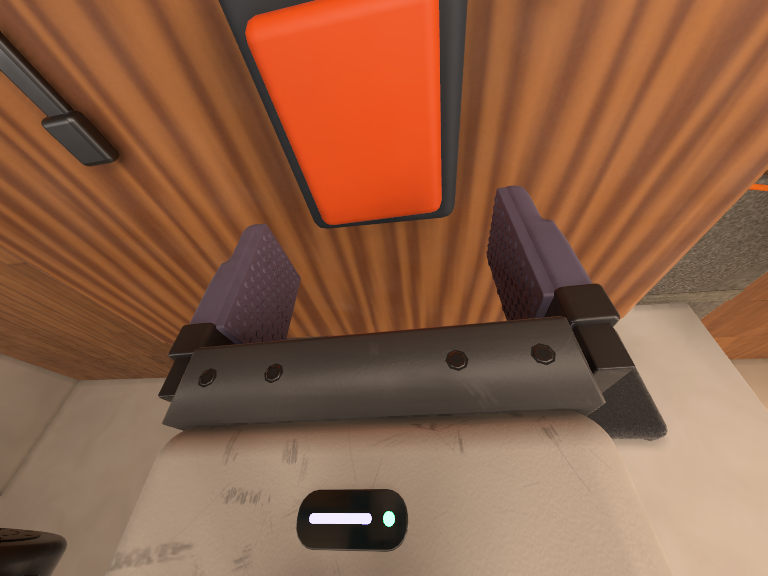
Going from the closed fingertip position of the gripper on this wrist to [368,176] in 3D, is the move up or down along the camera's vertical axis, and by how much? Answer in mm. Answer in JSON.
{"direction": "up", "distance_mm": 32}

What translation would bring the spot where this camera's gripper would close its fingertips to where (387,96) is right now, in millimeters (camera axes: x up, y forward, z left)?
(52, -20, -2)

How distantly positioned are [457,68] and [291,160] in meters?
0.09

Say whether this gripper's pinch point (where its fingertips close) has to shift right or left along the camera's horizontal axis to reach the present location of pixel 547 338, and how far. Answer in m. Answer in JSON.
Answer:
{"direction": "right", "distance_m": 0.036}

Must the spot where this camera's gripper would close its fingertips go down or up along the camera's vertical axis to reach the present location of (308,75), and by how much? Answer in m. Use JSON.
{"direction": "up", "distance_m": 0.057}

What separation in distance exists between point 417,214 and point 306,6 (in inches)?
4.00

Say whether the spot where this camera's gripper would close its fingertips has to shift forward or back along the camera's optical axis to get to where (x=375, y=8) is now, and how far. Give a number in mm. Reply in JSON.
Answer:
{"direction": "back", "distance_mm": 39}

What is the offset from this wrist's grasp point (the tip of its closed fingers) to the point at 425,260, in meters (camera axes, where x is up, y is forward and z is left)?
(0.004, 0.138, -0.040)

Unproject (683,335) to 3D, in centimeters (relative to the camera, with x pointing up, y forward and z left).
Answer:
(-24.7, 147.0, -156.0)

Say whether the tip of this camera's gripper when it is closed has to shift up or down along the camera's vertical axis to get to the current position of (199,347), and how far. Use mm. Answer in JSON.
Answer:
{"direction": "down", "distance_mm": 40}

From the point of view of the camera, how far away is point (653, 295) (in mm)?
1528

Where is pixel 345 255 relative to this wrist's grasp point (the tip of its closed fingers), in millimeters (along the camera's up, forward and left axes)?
(9, 135, 36)

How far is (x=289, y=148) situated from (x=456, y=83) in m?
0.08

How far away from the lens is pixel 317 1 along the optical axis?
0.09 m

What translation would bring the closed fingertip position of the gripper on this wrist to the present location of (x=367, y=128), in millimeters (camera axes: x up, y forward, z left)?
(45, -11, 6)

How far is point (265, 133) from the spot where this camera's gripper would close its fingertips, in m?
0.12

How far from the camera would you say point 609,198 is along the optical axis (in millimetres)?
208

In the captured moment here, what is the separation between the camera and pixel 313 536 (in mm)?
47

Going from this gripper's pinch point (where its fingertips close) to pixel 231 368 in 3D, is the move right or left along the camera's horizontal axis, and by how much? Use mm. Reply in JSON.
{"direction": "left", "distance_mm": 38}

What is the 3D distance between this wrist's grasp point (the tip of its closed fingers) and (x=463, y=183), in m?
0.11
